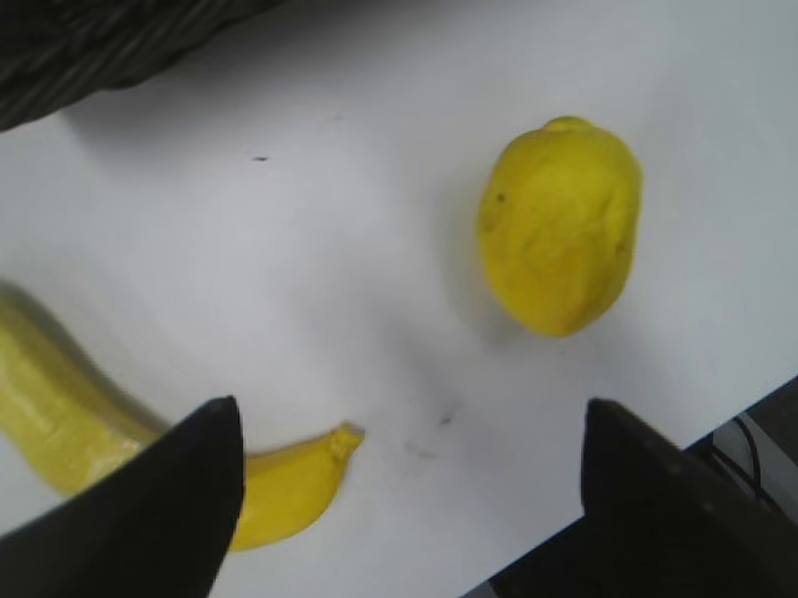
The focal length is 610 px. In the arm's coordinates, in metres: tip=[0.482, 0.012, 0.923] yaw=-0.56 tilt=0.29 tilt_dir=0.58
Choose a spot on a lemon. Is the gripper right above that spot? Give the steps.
Lemon: pixel (559, 223)
Spot straight below the gripper: (366, 324)
Gap right in the image ≈ 0.060 m
Gap up in the image ≈ 0.045 m
Image right, in the arm's axes = (cos(yaw), sin(yaw)) = (cos(-0.56), sin(-0.56)) = (0.847, -0.531)
Image up, in the arm's axes = (-sin(yaw), cos(yaw)) = (0.531, 0.847)
Move = gap right × image right + gap up × image up = 0.060 × (0.847, -0.531) + 0.045 × (0.531, 0.847) = (0.075, 0.006) m
New position = tip + move = (0.482, 0.012) + (0.075, 0.006) = (0.557, 0.018) m
Length of the move = √(0.075² + 0.006²) = 0.075 m
Lined up (within 0.02 m)? 0.075 ≥ 0.02, so no
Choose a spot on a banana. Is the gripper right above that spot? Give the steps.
Banana: pixel (75, 422)
Spot straight below the gripper: (366, 324)
Gap right in the image ≈ -0.112 m
Gap up in the image ≈ -0.032 m
Image right, in the arm's axes = (cos(yaw), sin(yaw)) = (cos(-0.56), sin(-0.56)) = (0.847, -0.531)
Image up, in the arm's axes = (-sin(yaw), cos(yaw)) = (0.531, 0.847)
Move = gap right × image right + gap up × image up = -0.112 × (0.847, -0.531) + (-0.032) × (0.531, 0.847) = (-0.112, 0.032) m
New position = tip + move = (0.482, 0.012) + (-0.112, 0.032) = (0.370, 0.044) m
Length of the move = √((-0.112)² + 0.032²) = 0.116 m
Lined up (within 0.02 m)? 0.116 ≥ 0.02, so no
